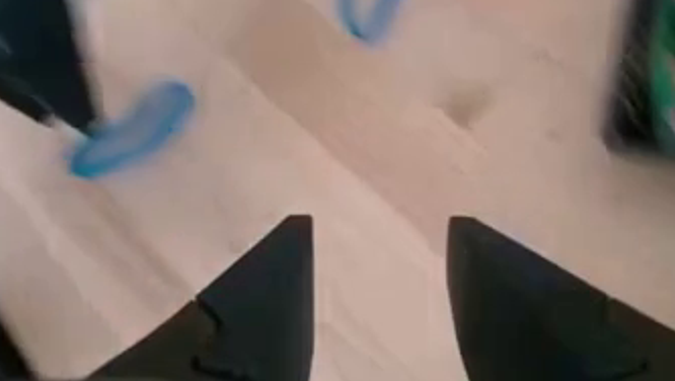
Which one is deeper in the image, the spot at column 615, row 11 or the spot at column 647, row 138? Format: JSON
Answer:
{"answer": "spot at column 615, row 11"}
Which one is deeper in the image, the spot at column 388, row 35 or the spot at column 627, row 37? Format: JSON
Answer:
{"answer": "spot at column 388, row 35"}
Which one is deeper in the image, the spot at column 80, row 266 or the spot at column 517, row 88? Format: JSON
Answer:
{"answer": "spot at column 80, row 266"}
